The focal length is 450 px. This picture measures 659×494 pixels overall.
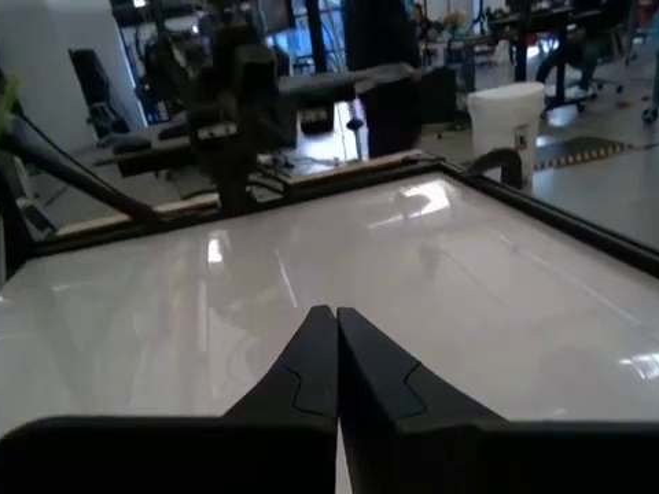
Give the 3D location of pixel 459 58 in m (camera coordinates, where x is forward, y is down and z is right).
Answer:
(4.843, -1.998, 1.361)

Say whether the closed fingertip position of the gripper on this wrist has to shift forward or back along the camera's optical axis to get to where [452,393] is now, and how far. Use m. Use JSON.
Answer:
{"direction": "back", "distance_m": 0.043}

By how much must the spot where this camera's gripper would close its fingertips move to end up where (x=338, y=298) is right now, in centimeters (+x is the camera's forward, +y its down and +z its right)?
(36.0, 3.5, 0.7)

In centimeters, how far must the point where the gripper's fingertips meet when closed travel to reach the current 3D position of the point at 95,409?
33.8

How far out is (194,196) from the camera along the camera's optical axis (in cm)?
88.8

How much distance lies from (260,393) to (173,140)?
1.275m

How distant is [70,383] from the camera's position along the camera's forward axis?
1.289ft

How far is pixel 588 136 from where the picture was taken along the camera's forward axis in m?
3.707

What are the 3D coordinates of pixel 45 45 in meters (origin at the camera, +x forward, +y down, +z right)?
(4.252, -2.026, -2.852)

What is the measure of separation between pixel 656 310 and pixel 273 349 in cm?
32.4

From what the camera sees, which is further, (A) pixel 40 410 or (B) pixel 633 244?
(B) pixel 633 244

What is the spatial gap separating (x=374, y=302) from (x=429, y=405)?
39.3 cm

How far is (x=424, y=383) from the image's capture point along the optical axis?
6.9 centimetres

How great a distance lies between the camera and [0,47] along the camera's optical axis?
413.6 cm

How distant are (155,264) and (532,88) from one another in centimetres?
292.1

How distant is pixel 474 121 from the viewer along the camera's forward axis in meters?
2.993

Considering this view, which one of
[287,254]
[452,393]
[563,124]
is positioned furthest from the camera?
[563,124]

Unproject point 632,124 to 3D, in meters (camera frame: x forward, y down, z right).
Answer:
(3.831, -1.004, 2.461)

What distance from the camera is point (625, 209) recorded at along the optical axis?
2489mm

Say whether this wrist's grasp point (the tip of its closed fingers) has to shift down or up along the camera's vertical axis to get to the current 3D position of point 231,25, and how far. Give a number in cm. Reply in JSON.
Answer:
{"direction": "up", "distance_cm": 29.3}

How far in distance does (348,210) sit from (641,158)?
321.4cm

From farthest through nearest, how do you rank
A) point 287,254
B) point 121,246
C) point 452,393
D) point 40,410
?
point 121,246 → point 287,254 → point 40,410 → point 452,393

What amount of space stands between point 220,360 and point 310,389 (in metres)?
0.356

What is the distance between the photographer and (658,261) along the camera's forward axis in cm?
43.1

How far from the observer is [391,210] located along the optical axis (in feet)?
2.196

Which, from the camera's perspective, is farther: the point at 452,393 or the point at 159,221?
the point at 159,221

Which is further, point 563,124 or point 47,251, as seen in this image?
point 563,124
